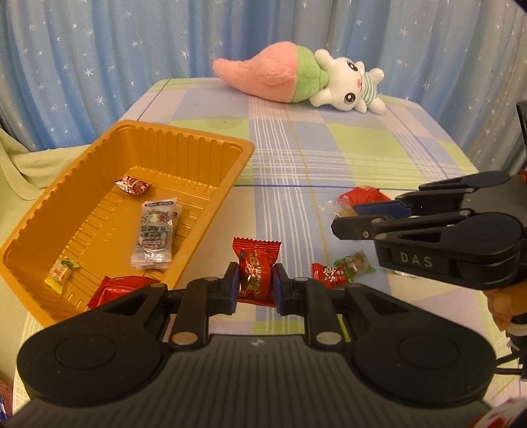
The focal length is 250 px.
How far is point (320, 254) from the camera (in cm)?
26.0
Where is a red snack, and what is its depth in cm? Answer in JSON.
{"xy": [257, 256], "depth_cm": 15.6}
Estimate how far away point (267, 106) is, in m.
0.48
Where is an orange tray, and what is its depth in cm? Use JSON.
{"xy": [83, 219], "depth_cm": 26.2}
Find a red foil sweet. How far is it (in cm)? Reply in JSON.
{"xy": [365, 194], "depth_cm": 29.1}
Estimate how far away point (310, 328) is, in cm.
6.7
